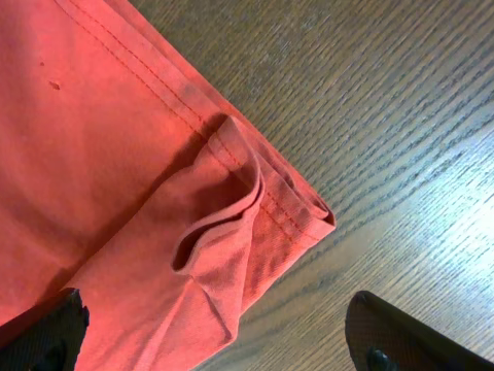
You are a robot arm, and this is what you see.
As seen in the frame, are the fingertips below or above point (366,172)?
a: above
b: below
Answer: b
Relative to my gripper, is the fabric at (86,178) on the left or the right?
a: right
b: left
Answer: b
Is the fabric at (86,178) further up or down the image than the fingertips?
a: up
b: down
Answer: a
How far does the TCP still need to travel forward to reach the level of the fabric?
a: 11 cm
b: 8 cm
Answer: b
